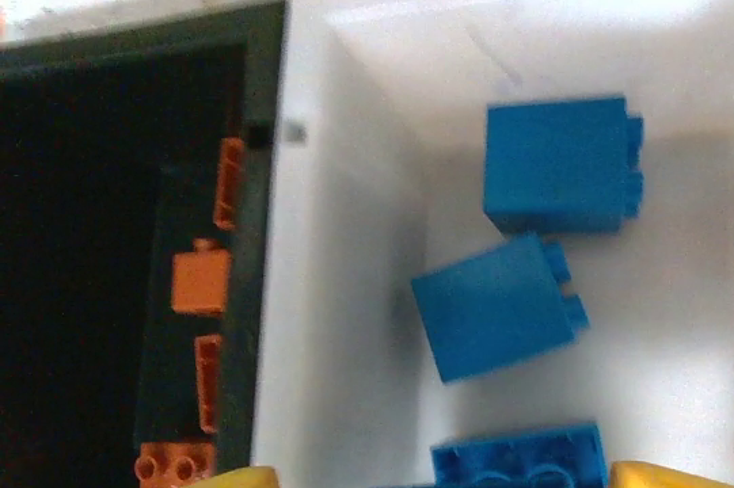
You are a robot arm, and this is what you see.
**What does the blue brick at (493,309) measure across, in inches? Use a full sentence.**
The breadth of the blue brick at (493,309) is about 1.5 inches.

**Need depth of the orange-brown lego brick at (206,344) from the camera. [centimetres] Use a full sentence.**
Relative to the camera, the orange-brown lego brick at (206,344) sits at a depth of 18.1 centimetres.

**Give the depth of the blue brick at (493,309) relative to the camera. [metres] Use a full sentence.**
The camera is separated from the blue brick at (493,309) by 0.145 metres.

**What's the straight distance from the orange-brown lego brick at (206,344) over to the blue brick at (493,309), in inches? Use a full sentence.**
The blue brick at (493,309) lies at a distance from the orange-brown lego brick at (206,344) of about 4.0 inches.

